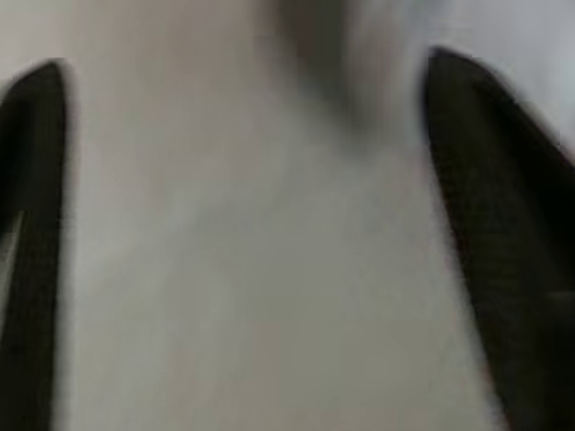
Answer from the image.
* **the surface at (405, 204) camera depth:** 0.57 meters
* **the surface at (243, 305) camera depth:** 0.55 meters
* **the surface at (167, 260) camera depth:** 0.53 meters
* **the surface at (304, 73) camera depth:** 0.53 meters
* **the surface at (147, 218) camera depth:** 0.52 meters
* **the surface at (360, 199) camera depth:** 0.56 meters
